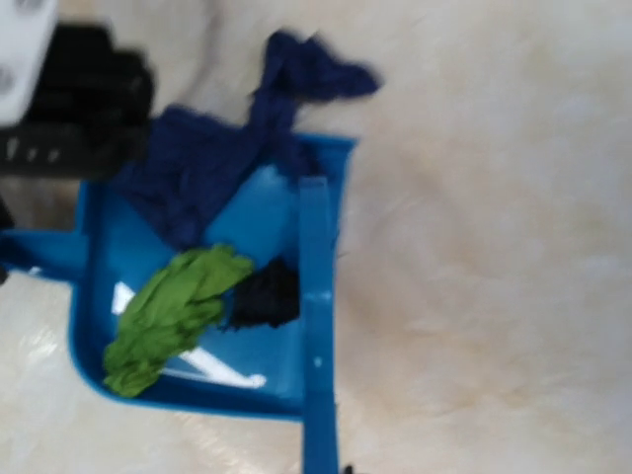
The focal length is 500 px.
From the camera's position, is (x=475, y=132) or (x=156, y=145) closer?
(x=156, y=145)

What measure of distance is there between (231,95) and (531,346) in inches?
7.59

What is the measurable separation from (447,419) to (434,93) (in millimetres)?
160

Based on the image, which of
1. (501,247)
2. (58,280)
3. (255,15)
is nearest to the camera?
(58,280)

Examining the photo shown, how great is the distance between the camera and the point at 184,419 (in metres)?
0.225

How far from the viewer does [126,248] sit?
8.58 inches

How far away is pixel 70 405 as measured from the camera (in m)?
0.219

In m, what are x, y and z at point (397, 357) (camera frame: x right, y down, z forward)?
(0.041, 0.058, 0.235)

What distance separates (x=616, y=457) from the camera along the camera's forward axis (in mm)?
256

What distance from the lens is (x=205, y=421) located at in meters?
0.226

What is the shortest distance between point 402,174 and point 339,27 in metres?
0.075

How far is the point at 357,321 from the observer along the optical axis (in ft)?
0.762

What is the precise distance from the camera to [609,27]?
0.239 m

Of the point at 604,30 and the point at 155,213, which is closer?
the point at 155,213

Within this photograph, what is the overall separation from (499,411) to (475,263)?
0.262 feet

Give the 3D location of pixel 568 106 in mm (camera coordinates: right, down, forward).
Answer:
(133, -68, 239)

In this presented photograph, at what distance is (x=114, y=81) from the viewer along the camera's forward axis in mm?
104

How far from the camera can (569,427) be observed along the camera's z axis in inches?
9.84

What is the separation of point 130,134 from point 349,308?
0.474 feet

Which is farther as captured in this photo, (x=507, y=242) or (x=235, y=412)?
(x=507, y=242)

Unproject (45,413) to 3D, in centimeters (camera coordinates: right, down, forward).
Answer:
(-12.7, 8.4, 21.7)

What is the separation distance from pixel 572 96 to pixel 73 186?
0.815 ft

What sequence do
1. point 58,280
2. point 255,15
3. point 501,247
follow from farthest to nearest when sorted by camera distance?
point 501,247, point 255,15, point 58,280
